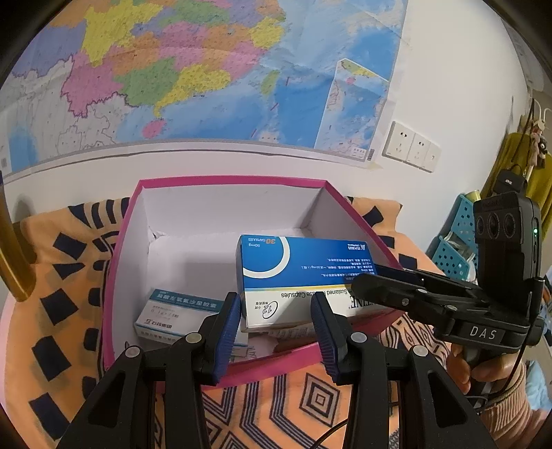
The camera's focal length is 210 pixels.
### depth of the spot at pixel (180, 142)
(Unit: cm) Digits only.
27.8

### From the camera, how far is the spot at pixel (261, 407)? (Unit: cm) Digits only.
17.0

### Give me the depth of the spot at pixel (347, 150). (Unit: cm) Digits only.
37.9

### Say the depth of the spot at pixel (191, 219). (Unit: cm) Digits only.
30.8

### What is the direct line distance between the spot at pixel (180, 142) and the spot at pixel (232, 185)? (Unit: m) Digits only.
0.112

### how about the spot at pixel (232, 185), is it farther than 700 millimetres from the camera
no

